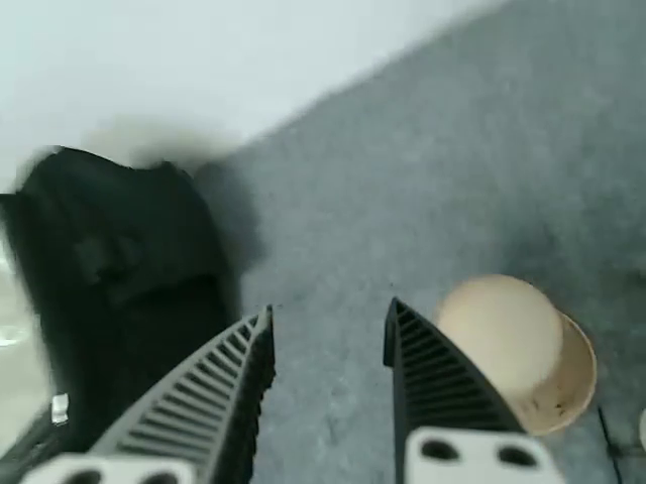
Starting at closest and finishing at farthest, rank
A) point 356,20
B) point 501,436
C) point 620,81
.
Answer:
point 501,436 → point 620,81 → point 356,20

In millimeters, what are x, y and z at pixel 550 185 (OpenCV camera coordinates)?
(155, -38, 310)

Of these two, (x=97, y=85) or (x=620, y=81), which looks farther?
(x=97, y=85)

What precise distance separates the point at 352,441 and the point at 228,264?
0.190 metres

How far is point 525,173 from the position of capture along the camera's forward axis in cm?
31.9

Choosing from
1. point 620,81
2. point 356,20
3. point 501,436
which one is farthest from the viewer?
point 356,20

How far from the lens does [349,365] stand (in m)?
0.315

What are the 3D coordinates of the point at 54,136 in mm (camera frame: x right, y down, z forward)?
(-295, -116, 506)

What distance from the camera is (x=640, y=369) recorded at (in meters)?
0.239

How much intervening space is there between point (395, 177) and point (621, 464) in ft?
0.759

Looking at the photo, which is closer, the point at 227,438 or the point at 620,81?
the point at 227,438

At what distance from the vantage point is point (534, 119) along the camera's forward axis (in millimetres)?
337

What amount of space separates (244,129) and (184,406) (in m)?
0.458

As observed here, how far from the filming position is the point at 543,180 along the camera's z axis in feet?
1.025

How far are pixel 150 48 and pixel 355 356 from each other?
33.7cm

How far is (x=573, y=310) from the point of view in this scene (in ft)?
0.873

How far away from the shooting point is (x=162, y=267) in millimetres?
415

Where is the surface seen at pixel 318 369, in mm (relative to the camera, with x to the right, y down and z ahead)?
(-2, 91, 325)

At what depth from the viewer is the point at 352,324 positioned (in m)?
0.327

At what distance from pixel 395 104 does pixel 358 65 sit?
7.8cm

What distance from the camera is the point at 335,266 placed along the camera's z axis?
35.4 cm

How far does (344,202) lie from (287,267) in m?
0.072

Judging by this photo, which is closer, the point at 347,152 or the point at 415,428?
the point at 415,428
